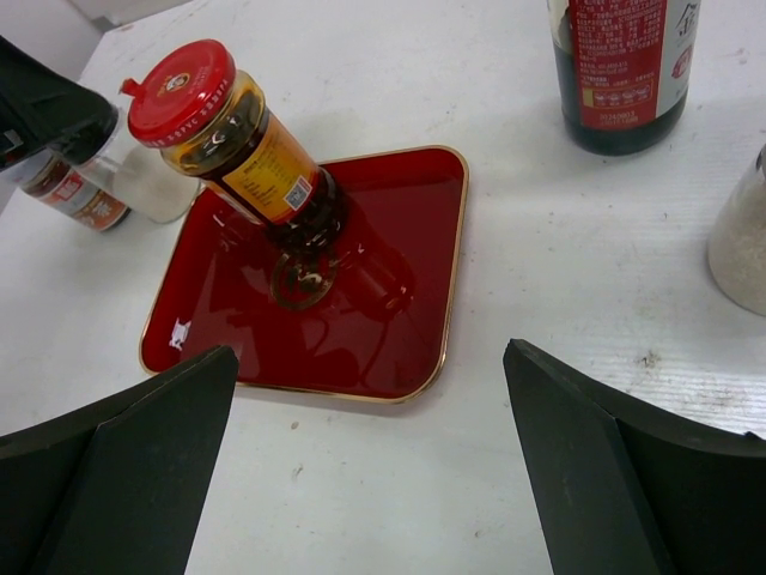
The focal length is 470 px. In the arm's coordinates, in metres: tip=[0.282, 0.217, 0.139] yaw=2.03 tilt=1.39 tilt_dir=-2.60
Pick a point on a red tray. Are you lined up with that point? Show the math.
Red tray: pixel (350, 324)
Spot straight below the gripper: (474, 428)
Error right in the image ≈ -0.071 m
Error up in the image ≈ 0.072 m
Image right, in the arm's axes = (cos(yaw), sin(yaw)) = (cos(2.03), sin(2.03)) = (-0.443, 0.896)
Image up, in the arm's axes = (-sin(yaw), cos(yaw)) = (-0.896, -0.443)
Move = error right · image right + error up · image up = -0.071 · (-0.443, 0.896) + 0.072 · (-0.896, -0.443) = (-0.033, -0.096) m
New position = tip + move = (0.282, 0.217) + (-0.033, -0.096) = (0.249, 0.121) m
Length of the move = √((-0.033)² + (-0.096)²) = 0.102 m
Lined up (within 0.02 m)? 0.102 ≥ 0.02, so no
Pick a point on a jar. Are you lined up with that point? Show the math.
Jar: pixel (198, 108)
Spot straight below the gripper: (474, 428)
Error right in the image ≈ -0.081 m
Error up in the image ≈ 0.130 m
Image right, in the arm's axes = (cos(yaw), sin(yaw)) = (cos(2.03), sin(2.03)) = (-0.443, 0.896)
Image up, in the arm's axes = (-sin(yaw), cos(yaw)) = (-0.896, -0.443)
Move = error right · image right + error up · image up = -0.081 · (-0.443, 0.896) + 0.130 · (-0.896, -0.443) = (-0.081, -0.130) m
New position = tip + move = (0.282, 0.217) + (-0.081, -0.130) = (0.201, 0.087) m
Length of the move = √((-0.081)² + (-0.130)²) = 0.153 m
Lined up (within 0.02 m)? 0.153 ≥ 0.02, so no
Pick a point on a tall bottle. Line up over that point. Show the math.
Tall bottle: pixel (624, 50)
Spot straight below the gripper: (474, 428)
Error right in the image ≈ 0.108 m
Error up in the image ≈ 0.139 m
Image right, in the arm's axes = (cos(yaw), sin(yaw)) = (cos(2.03), sin(2.03)) = (-0.443, 0.896)
Image up, in the arm's axes = (-sin(yaw), cos(yaw)) = (-0.896, -0.443)
Move = error right · image right + error up · image up = 0.108 · (-0.443, 0.896) + 0.139 · (-0.896, -0.443) = (-0.172, 0.035) m
New position = tip + move = (0.282, 0.217) + (-0.172, 0.035) = (0.110, 0.252) m
Length of the move = √((-0.172)² + 0.035²) = 0.176 m
Lined up to begin with (within 0.02 m)? 0.176 ≥ 0.02, so no
